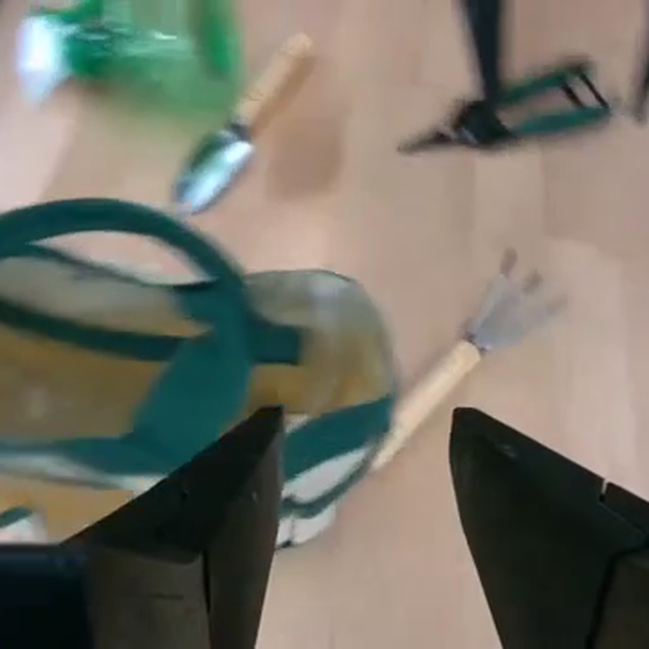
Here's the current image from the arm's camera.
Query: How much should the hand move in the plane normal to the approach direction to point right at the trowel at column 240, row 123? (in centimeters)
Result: 6.1 centimeters left; 5.2 centimeters up
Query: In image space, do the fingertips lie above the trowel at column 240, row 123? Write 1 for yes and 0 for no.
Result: 0
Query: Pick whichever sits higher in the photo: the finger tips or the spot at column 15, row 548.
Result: the finger tips
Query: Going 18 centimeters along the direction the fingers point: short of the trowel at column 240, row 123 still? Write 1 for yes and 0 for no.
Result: 1
